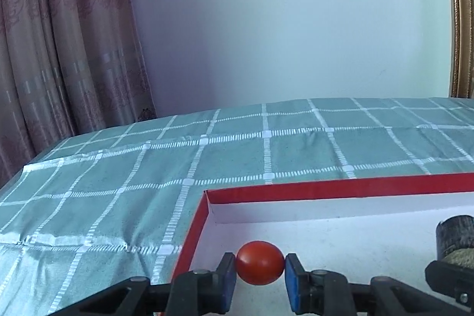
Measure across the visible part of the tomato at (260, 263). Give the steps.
Actual size ≈ 2.4 cm
Opposite edges: (260, 241), (260, 285)
Size in the image = 285 − 241 = 44 px
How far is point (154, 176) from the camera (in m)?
0.338
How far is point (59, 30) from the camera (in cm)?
64.0
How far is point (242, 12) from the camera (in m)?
0.911
